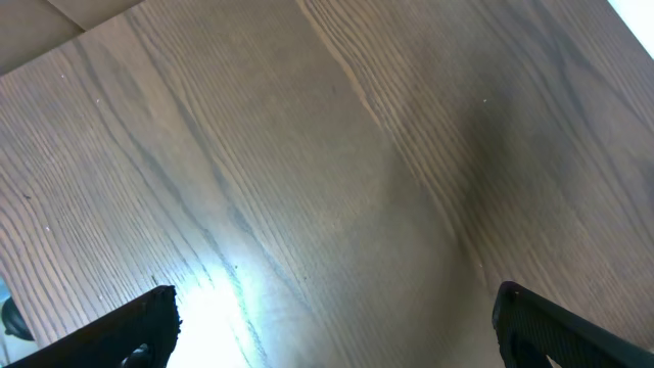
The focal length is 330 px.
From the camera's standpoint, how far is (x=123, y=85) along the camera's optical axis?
1.277 ft

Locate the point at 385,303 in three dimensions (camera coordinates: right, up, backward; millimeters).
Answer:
(64, -133, -374)

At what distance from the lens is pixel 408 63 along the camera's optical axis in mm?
413

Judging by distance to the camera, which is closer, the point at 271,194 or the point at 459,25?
the point at 271,194

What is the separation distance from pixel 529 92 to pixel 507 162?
0.097 meters

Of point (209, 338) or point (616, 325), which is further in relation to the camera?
point (616, 325)

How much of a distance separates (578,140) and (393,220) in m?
0.259

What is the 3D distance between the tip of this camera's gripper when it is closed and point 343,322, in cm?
29.8

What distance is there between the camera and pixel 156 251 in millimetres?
367

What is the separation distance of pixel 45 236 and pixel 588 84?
2.222 feet

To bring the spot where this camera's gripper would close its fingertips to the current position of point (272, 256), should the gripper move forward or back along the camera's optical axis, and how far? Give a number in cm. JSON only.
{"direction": "forward", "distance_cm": 27.8}

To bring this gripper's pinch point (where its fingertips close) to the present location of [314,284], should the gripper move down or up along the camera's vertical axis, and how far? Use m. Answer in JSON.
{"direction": "down", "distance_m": 0.078}

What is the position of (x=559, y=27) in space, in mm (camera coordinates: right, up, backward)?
(303, 207, -431)

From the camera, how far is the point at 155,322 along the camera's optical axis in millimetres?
84

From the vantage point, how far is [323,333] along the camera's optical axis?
1.199 feet

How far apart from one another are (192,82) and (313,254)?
248 millimetres

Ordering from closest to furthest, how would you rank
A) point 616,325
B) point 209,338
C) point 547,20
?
point 209,338, point 616,325, point 547,20

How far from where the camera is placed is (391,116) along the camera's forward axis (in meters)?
0.403

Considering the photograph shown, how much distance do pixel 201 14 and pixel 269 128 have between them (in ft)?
0.549

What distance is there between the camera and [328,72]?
0.405 m

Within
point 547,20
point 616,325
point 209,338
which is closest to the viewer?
point 209,338

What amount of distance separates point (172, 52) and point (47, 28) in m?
0.151

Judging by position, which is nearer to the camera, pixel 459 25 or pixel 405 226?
pixel 405 226

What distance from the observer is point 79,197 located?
371mm

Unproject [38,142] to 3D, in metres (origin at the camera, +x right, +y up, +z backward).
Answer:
(-0.333, 0.049, -0.376)

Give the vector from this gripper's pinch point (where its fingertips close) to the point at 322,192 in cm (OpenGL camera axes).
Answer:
(-0.7, 2.5, -29.0)

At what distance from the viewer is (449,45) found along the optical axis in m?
0.419
